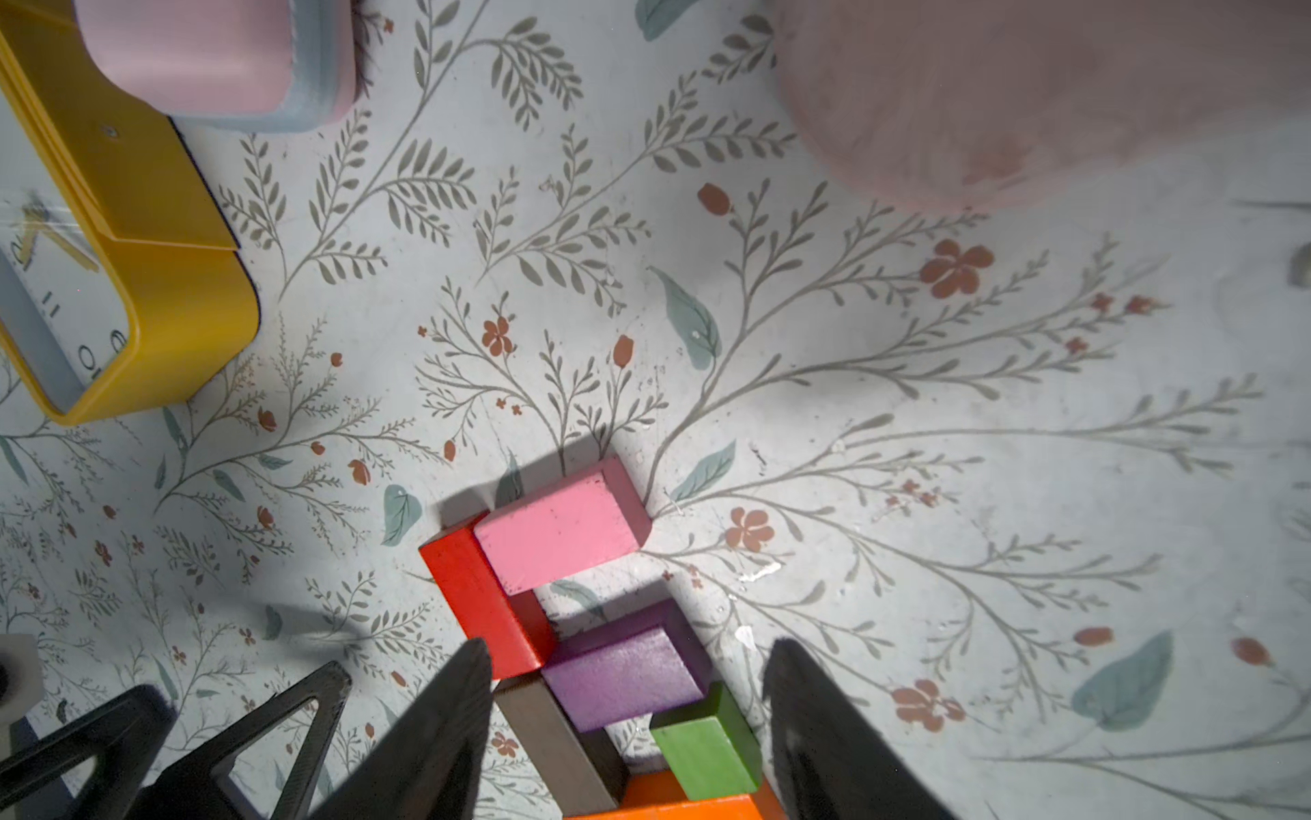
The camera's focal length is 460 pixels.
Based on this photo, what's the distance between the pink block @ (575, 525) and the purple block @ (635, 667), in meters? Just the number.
0.056
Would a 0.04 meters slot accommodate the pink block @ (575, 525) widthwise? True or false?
True.
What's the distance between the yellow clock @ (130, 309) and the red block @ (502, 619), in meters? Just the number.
0.168
